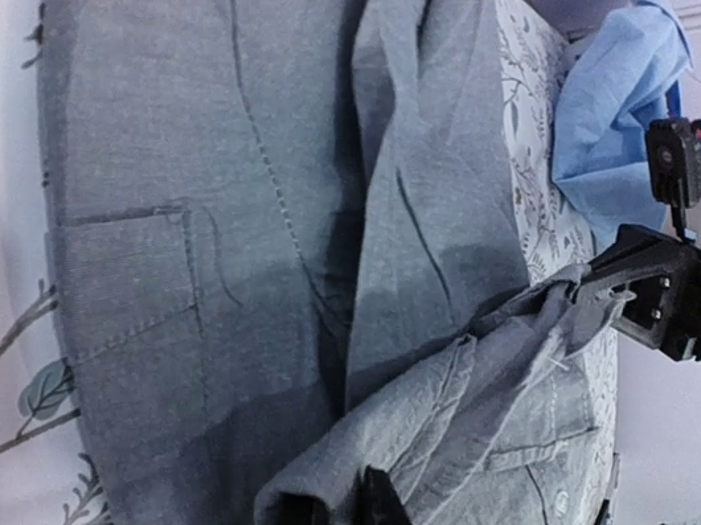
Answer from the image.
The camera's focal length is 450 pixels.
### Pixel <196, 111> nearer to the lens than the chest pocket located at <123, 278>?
no

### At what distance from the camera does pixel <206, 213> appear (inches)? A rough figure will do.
approximately 5 inches

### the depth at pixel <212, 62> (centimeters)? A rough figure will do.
approximately 12 centimeters

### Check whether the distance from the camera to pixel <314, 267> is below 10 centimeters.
no

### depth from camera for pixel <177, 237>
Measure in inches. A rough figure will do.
approximately 4 inches

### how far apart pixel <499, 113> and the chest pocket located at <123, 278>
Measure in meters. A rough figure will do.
approximately 0.23 meters

